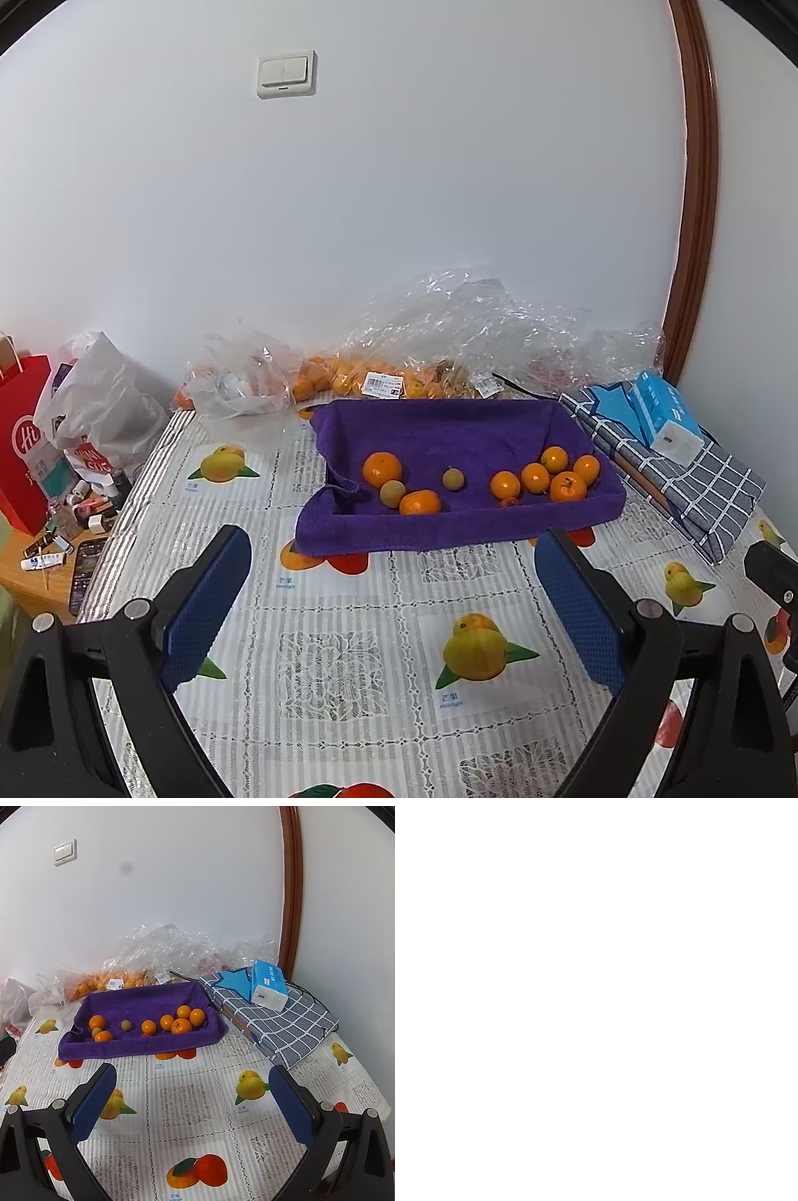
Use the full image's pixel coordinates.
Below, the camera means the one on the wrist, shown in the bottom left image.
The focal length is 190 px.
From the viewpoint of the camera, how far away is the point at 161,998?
1.677 ft

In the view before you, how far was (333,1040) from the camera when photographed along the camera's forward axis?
366 mm

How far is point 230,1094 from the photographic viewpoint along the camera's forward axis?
0.283 meters

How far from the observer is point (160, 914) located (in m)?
0.567

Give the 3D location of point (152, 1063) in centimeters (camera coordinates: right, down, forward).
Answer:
(-8.8, 11.5, 34.0)

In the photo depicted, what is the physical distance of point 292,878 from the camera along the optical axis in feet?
1.688

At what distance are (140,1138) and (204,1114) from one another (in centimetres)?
10.7

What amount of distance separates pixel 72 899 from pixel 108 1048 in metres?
0.526

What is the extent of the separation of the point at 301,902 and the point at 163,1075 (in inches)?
28.53

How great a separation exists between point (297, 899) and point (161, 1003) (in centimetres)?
61.8

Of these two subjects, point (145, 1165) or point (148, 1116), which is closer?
point (145, 1165)

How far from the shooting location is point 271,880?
552mm

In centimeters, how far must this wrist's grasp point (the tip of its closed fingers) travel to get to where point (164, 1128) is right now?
18.3

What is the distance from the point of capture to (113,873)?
453 mm

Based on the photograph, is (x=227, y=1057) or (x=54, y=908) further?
(x=54, y=908)

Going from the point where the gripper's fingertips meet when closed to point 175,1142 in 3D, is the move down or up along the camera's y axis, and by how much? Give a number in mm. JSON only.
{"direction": "down", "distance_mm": 156}

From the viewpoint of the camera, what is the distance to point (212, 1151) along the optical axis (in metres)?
0.201

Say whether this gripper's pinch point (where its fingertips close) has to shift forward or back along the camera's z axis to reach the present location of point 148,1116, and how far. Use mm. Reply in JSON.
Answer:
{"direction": "forward", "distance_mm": 119}

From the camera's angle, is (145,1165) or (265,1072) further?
(265,1072)

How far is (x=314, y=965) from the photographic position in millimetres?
583

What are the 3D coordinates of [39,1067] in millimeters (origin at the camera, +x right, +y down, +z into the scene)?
(-367, 144, 298)

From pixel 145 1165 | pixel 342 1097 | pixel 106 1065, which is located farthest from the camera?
pixel 342 1097

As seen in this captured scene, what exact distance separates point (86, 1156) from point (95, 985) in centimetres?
52.3

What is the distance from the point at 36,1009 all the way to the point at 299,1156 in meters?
0.819

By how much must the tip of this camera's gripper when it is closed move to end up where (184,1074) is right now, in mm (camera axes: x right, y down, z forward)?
(-22, 84, 194)

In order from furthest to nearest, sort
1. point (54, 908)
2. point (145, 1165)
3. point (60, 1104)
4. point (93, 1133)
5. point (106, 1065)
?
point (54, 908) > point (93, 1133) > point (145, 1165) > point (106, 1065) > point (60, 1104)

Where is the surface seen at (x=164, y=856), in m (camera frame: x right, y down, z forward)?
(-0.101, -0.477, 0.458)
